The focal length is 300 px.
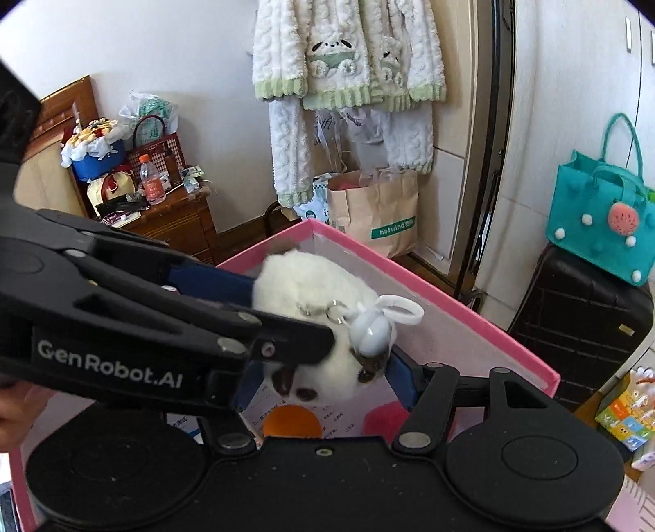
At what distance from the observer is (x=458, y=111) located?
0.836 m

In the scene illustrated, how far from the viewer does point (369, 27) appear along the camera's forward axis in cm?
60.5

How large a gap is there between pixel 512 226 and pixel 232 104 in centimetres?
120.8

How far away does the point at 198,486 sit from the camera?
0.141ft

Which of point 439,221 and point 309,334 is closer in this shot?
point 309,334

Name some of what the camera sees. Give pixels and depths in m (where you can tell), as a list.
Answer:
- small white charm (370, 332): 0.120 m
- printed sheet (331, 413)
- paper bag (377, 213): 0.991 m
- orange disc (293, 421): 0.188 m
- teal tote (602, 221)
- open pink box (470, 323): 0.158 m

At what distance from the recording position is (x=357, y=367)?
119mm

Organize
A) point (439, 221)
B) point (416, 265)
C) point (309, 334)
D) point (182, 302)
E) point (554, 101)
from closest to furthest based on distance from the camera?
1. point (182, 302)
2. point (309, 334)
3. point (554, 101)
4. point (439, 221)
5. point (416, 265)

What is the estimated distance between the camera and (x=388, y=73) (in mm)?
707

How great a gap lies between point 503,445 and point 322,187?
3.661ft

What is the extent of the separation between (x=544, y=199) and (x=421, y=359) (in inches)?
31.07

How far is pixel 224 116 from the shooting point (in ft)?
3.780

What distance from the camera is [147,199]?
88.6 centimetres

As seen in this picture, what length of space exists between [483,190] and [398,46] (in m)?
0.500

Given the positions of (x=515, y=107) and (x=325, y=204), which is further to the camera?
(x=325, y=204)

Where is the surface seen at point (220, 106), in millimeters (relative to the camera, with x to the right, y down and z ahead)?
(-446, -771, 1112)

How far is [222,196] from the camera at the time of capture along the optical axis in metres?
1.365

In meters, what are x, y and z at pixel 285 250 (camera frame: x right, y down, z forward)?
(-0.029, -0.026, 0.230)
